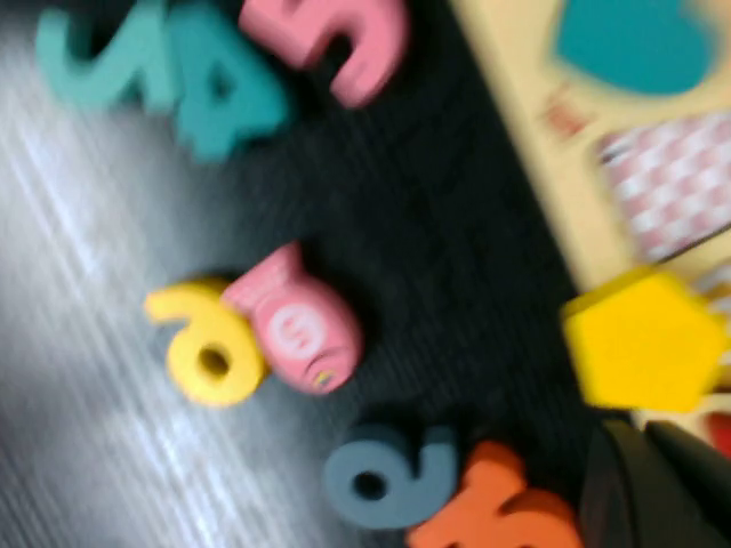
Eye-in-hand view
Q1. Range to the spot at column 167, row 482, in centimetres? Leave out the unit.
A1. 21.6

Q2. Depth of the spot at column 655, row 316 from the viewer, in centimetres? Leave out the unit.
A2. 16.4

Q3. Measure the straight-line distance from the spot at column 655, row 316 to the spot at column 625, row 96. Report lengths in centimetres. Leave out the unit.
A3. 5.2

